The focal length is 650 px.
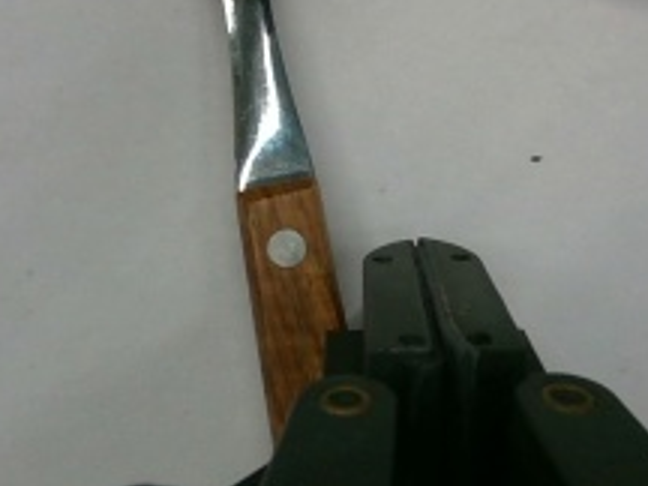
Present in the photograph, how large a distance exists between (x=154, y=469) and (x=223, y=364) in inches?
0.80

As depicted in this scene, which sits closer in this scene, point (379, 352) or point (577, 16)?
point (379, 352)

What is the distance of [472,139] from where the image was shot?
0.117 metres

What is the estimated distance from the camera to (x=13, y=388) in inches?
4.35

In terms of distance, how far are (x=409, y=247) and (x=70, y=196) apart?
60mm

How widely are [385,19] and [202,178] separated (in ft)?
0.147

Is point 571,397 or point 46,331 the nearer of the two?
point 571,397

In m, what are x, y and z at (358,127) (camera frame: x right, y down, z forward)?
(0.006, -0.021, 0.118)

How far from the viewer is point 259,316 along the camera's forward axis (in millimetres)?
94

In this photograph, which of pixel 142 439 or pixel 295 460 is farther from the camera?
pixel 142 439

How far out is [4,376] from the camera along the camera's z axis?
0.364ft

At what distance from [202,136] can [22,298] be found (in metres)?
0.041

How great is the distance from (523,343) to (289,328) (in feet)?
0.108

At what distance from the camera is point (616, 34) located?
120 mm

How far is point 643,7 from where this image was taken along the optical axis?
0.398ft

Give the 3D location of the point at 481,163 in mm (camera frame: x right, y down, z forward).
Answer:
(29, -14, 117)

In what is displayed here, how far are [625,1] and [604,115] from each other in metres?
0.024

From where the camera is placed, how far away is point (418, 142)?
0.385 ft

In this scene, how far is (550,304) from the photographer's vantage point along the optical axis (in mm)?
113

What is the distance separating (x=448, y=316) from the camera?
0.260 feet

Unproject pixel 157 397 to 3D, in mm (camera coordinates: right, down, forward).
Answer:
(-28, 26, 110)
